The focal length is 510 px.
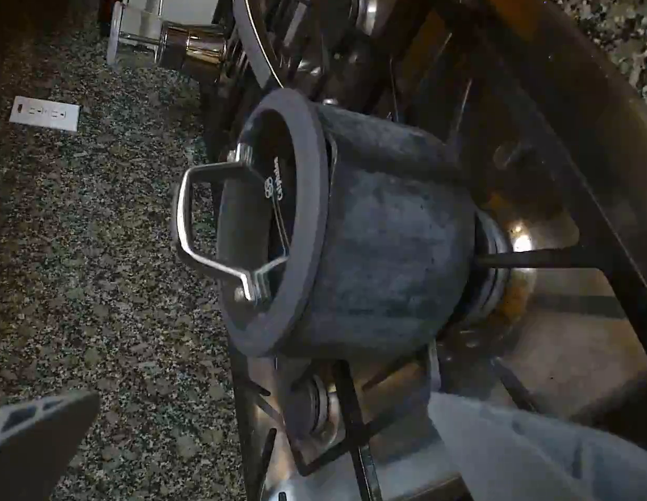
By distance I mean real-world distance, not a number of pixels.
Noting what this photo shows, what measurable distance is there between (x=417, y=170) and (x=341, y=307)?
3.13 inches

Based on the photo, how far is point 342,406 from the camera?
389 mm

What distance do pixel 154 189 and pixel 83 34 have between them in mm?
452

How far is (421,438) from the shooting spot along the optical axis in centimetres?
31.8

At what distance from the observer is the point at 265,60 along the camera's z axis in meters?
0.34

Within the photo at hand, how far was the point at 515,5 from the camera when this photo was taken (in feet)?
0.99

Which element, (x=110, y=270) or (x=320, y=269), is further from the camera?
(x=110, y=270)

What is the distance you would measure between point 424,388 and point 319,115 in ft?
0.56

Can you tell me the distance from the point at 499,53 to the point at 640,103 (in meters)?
0.08

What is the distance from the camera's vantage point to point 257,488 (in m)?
0.51

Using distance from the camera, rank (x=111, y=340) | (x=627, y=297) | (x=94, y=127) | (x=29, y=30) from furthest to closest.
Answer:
1. (x=29, y=30)
2. (x=94, y=127)
3. (x=111, y=340)
4. (x=627, y=297)

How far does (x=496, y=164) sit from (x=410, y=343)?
10.8 cm

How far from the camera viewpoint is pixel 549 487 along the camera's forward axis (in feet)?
0.25

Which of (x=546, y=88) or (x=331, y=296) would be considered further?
(x=546, y=88)

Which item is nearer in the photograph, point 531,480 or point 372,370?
point 531,480

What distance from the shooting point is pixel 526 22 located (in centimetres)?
29.2

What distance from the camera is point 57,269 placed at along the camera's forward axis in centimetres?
65.9

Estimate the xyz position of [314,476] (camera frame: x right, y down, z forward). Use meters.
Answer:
(-0.004, 0.190, 0.419)

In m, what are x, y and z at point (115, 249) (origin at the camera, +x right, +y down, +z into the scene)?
(-0.304, -0.001, 0.720)

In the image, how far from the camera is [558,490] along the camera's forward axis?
0.07 m

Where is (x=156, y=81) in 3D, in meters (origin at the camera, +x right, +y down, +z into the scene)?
(-0.334, -0.349, 0.999)

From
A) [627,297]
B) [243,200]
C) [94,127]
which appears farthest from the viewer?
[94,127]

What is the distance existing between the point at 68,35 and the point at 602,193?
107.4 cm
